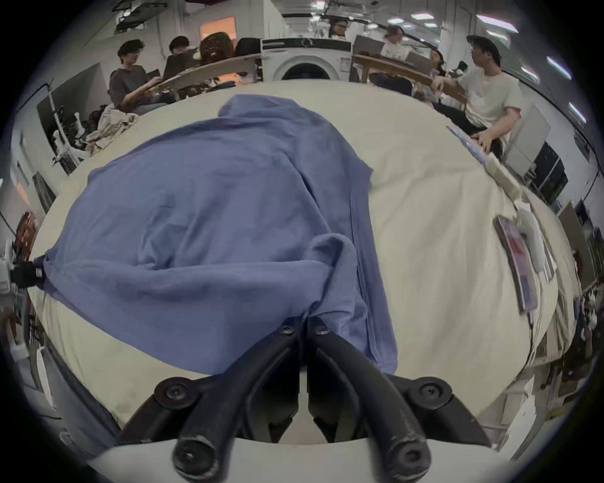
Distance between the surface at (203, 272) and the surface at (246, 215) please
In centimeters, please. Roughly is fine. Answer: Close to 7 centimetres.
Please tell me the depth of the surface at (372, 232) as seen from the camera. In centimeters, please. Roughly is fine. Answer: Estimated at 15 centimetres.
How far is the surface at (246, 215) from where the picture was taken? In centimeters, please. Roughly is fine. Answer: About 16 centimetres from the camera.
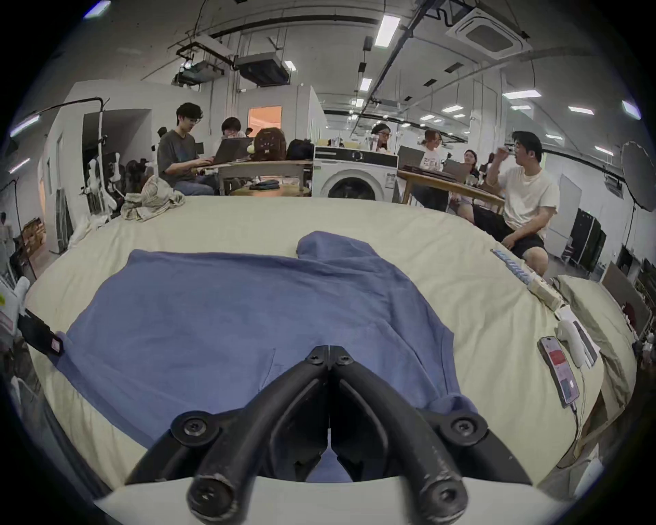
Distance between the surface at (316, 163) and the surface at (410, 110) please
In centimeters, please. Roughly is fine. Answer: Close to 744 centimetres.
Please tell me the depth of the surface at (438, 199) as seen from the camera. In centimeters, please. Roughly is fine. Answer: Estimated at 185 centimetres.
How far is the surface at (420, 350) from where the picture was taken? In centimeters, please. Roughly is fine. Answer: About 22 centimetres from the camera.
